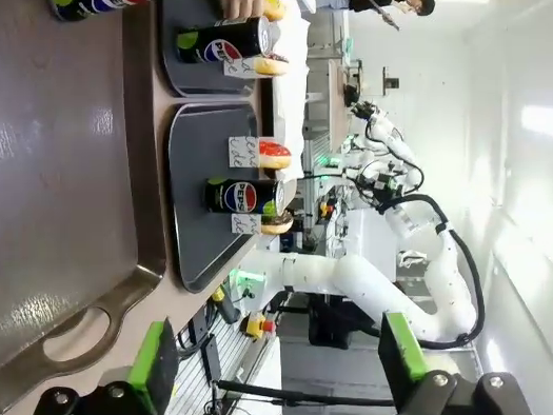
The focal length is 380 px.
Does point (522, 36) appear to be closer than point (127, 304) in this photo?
No

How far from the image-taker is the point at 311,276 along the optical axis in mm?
1073

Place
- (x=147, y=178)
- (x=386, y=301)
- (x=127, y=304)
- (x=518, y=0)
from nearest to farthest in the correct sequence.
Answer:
(x=127, y=304)
(x=147, y=178)
(x=386, y=301)
(x=518, y=0)

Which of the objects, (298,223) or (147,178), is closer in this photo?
(147,178)

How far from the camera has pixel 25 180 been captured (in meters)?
0.250

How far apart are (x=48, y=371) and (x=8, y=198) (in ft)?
0.458

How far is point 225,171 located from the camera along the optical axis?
2.102ft

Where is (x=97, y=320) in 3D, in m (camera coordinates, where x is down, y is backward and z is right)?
(0.108, -0.325, -0.170)

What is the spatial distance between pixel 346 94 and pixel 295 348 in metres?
2.903

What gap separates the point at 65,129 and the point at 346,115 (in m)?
2.802

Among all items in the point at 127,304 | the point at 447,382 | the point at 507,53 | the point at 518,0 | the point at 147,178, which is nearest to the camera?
the point at 447,382

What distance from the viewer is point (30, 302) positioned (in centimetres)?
25.5

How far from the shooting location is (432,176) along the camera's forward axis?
393.2 centimetres

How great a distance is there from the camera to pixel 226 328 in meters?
1.080

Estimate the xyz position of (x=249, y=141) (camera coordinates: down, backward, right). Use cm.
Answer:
(-11.1, -63.7, -4.6)

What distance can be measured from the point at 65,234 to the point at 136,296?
112mm

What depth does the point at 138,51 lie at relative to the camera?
1.163 ft

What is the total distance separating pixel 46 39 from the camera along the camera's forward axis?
25.1 cm

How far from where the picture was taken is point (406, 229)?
3.892 ft

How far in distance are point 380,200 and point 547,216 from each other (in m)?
2.012

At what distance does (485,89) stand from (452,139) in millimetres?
717

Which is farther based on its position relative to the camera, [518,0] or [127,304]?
[518,0]

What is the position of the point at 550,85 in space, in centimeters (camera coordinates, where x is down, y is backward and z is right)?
(-85.4, -212.5, 195.5)
